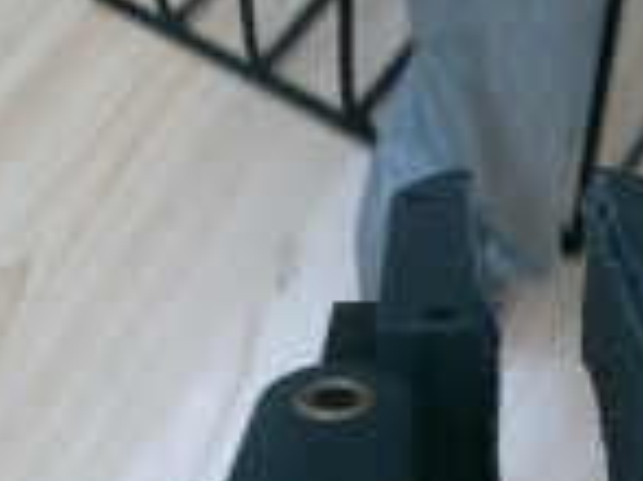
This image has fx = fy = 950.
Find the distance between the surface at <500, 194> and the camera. 0.172 meters
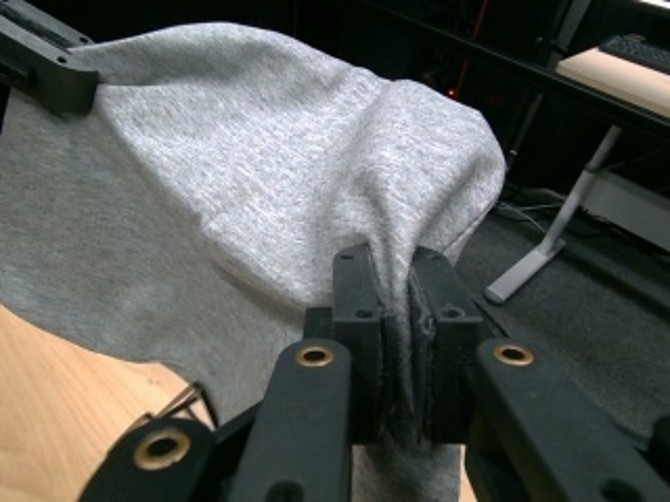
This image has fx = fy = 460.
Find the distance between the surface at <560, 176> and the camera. 1.891 meters
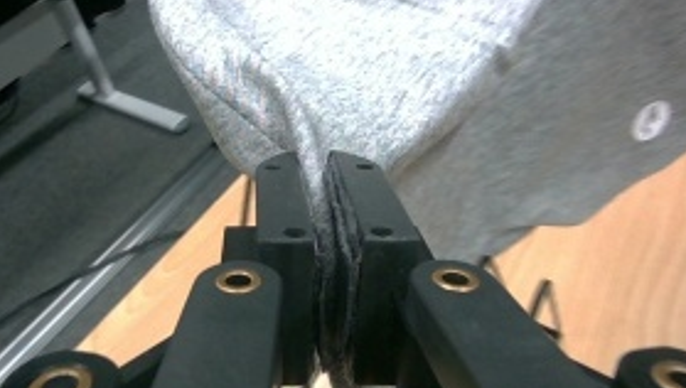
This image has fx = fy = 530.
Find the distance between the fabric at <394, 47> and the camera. 0.157 meters
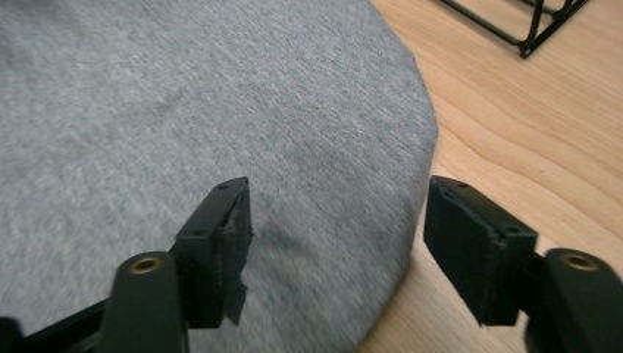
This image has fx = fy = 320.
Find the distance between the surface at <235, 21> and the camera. 0.161 meters
